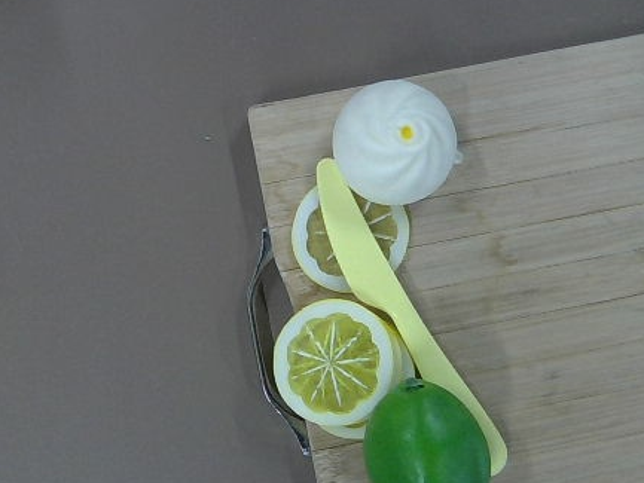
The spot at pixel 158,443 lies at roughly 14 inches from the camera.
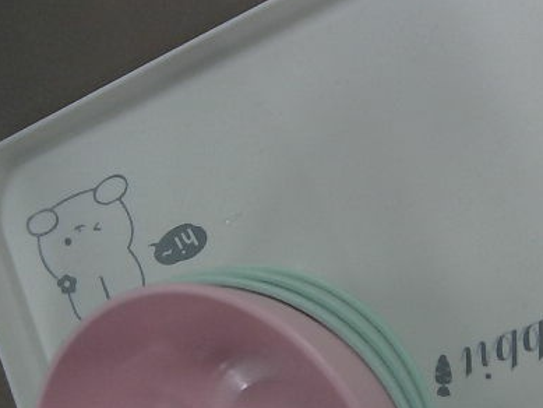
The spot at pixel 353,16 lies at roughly 11 inches from the camera.
